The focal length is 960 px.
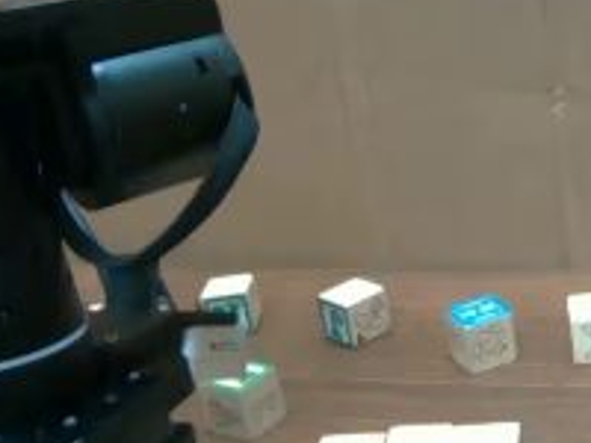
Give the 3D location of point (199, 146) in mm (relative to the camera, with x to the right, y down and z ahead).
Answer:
(-29, -24, 331)

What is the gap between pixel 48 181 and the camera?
0.32 meters

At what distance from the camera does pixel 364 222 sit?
2.309 ft

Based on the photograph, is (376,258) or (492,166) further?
(376,258)

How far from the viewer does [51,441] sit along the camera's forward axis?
0.31m

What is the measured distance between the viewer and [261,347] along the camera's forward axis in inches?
24.16

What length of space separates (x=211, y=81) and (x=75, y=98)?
4.3 centimetres

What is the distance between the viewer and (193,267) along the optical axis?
0.80m

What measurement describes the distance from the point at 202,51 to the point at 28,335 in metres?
0.11

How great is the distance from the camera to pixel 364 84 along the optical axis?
664mm

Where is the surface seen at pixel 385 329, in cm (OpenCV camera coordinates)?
(5.7, 6.7, 59.7)

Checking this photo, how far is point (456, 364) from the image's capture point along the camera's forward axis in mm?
537

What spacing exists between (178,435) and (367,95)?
1.205 ft

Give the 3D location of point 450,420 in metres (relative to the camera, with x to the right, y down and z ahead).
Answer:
(0.080, 0.102, 0.482)

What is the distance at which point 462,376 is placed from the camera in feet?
1.71

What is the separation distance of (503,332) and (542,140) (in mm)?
157

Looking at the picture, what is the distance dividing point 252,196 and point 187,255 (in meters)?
0.09

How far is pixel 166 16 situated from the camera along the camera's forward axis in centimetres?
32.9

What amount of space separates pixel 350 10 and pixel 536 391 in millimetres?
293
